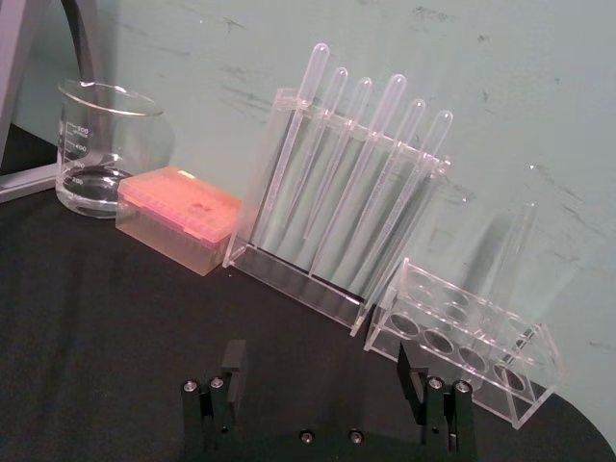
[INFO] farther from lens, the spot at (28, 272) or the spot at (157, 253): The spot at (157, 253)
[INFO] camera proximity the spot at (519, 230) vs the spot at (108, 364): The spot at (108, 364)
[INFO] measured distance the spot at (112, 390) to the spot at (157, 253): 6.2 inches
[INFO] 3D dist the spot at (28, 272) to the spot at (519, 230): 16.8 inches
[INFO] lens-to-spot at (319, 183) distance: 15.7 inches
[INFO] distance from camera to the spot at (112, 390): 9.4 inches
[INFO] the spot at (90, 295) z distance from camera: 11.7 inches
